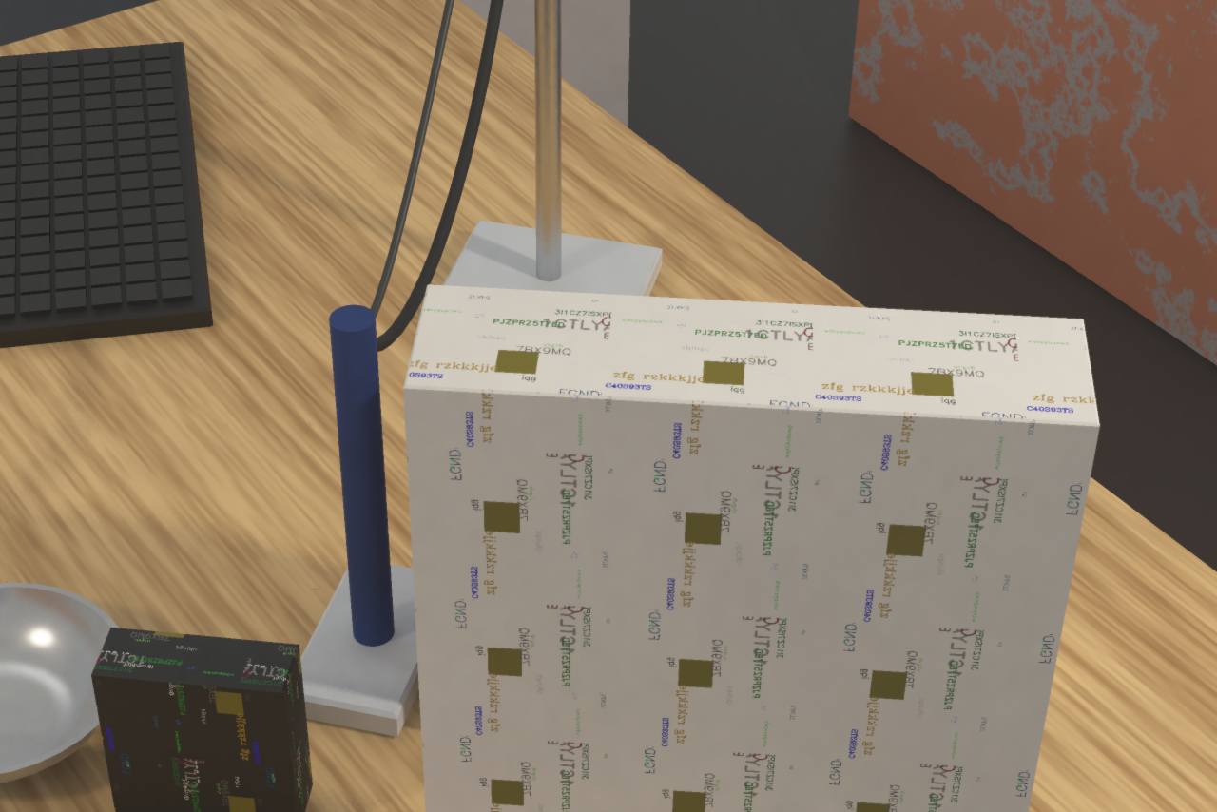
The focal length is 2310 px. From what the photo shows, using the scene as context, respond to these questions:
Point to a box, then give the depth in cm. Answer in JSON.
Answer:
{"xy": [202, 723], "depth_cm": 94.4}

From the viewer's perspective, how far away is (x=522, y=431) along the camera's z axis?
2.400 feet

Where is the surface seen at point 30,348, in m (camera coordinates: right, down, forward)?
(-0.313, -0.031, 1.248)

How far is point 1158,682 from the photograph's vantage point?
3.474ft

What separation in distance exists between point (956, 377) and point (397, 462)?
1.629 feet

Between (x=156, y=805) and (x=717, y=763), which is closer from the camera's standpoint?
(x=717, y=763)

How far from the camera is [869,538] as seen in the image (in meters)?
0.749

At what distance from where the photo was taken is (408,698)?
1030 mm

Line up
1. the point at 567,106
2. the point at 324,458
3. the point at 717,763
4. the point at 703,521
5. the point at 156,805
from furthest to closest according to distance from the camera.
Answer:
the point at 567,106
the point at 324,458
the point at 156,805
the point at 717,763
the point at 703,521

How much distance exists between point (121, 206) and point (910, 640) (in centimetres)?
70.4

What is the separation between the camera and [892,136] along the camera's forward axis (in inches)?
105.91

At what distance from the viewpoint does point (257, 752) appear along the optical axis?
95.1 cm

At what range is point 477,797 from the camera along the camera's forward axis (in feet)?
2.751

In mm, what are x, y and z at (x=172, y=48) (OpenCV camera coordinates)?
(-280, -229, 1478)

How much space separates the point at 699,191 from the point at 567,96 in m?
0.136

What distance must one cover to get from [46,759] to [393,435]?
287 millimetres

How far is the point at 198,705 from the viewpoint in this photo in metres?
0.937

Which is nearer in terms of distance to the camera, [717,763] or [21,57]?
[717,763]
